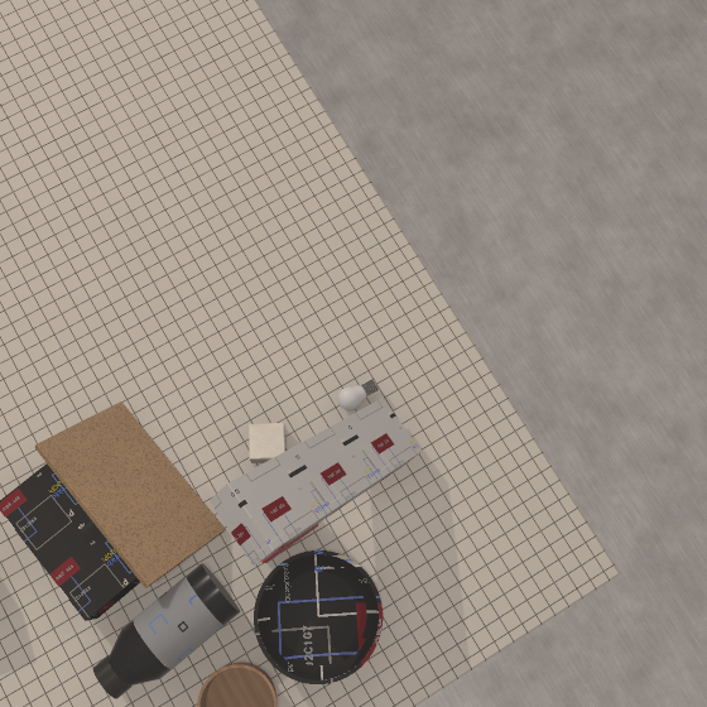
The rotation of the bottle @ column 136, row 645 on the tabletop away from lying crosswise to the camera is 40 deg.
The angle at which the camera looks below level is 76 deg.
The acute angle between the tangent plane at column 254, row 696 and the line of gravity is 90 deg.
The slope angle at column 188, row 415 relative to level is 0 deg.
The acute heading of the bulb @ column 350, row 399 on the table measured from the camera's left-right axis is 30 deg.
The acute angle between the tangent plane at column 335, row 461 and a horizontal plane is 40 deg.
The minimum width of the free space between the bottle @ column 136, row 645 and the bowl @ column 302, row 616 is 0.012 metres.
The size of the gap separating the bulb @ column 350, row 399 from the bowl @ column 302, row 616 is 0.118 metres.
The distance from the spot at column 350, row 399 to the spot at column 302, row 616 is 0.178 metres.
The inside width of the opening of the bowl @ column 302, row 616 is 0.093 metres.
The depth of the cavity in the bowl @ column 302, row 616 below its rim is 0.027 metres.
